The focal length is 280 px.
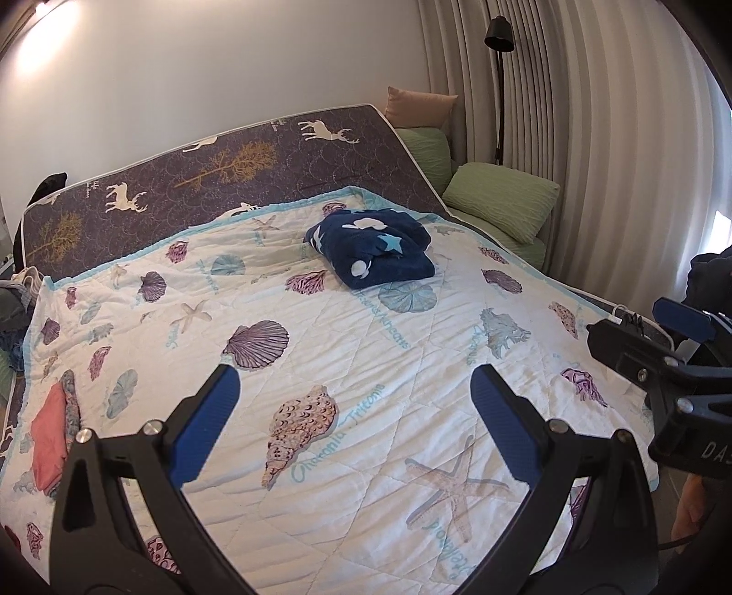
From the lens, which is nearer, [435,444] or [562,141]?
[435,444]

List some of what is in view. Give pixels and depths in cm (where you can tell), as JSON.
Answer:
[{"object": "shell-print quilt", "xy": [320, 329], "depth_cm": 42.9}, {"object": "navy fleece garment", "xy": [373, 249], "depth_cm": 49.6}, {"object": "coral-pink folded cloth", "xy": [48, 441]}]

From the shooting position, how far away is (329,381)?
1.125 ft

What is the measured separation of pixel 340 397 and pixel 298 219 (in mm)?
696

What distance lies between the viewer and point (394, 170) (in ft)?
3.59

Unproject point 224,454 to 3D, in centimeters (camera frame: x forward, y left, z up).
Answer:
(25.5, 15.0, -18.7)

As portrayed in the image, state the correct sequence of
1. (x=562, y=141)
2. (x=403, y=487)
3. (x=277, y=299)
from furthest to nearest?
(x=562, y=141) > (x=277, y=299) > (x=403, y=487)

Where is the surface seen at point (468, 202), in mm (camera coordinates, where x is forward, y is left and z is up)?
(1109, -491, 383)

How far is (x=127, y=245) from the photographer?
2.589 feet

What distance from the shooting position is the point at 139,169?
0.89 metres

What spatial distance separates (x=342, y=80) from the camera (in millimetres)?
1148

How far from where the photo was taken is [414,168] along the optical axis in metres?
1.12

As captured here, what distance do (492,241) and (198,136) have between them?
132.2cm

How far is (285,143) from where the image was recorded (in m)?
1.05

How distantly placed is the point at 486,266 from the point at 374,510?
62.1 cm

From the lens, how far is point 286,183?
987 mm

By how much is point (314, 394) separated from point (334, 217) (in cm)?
42.0

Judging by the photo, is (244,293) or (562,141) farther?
(562,141)
